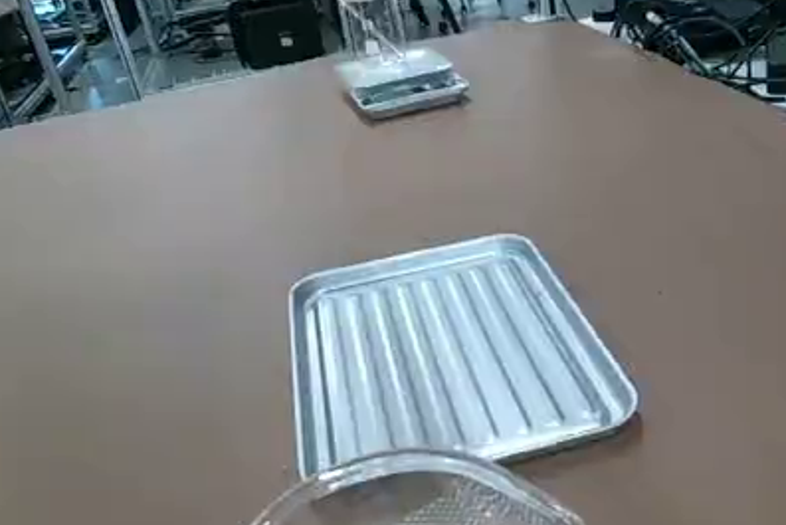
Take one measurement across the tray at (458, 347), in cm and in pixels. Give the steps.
True size: about 20.5 cm
Opposite edges: (294, 364), (600, 340)
Size in the image = sqrt((600 - 294)^2 + (364 - 340)^2) = 307 px
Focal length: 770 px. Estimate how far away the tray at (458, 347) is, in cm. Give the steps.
Depth = focal length * true size / size in the image = 770 * 20.5 / 307 = 51.4 cm
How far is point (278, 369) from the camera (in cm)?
53.5
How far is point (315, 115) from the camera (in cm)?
104.6
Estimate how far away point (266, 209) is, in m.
0.785
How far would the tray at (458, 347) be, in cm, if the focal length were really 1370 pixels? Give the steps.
Depth = focal length * true size / size in the image = 1370 * 20.5 / 307 = 91.5 cm
